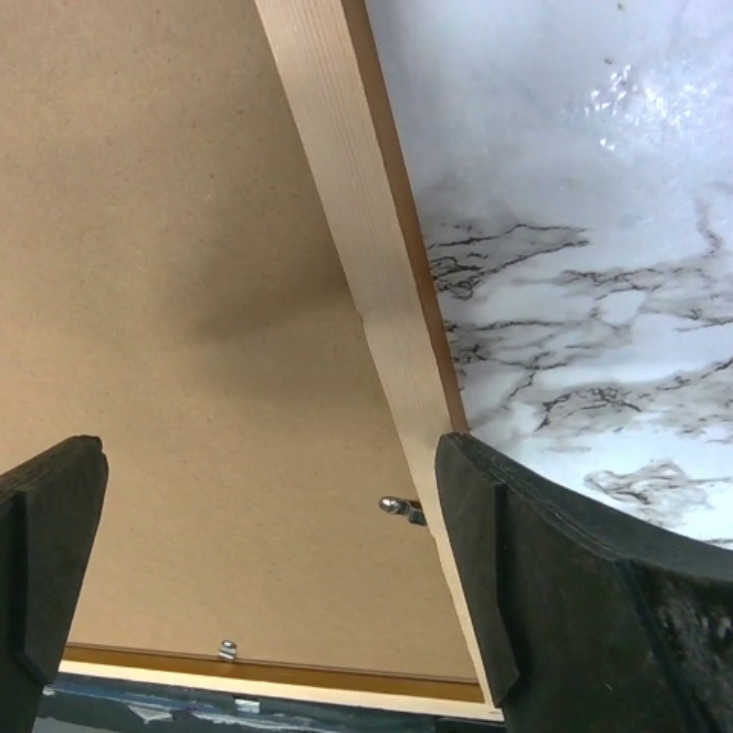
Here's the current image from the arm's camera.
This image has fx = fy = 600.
Along the approach vector, what's the offset from the TCP to the brown backing board @ x=67, y=235? In inches, please. Number only.
2.2
I need to know whether the small metal clip @ x=226, y=649 is less than 4 in from the hand's fingertips. Answer yes or no.
No
How far should you strafe to line up with the brown backing board @ x=67, y=235? In inches, please.
left by 2.3
